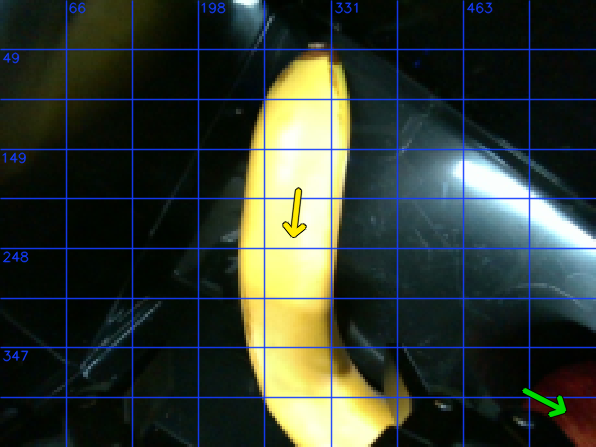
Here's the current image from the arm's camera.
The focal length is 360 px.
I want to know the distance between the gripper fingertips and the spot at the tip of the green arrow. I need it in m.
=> around 0.115 meters
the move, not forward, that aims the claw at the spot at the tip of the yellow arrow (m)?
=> 0.008 meters right; 0.063 meters up
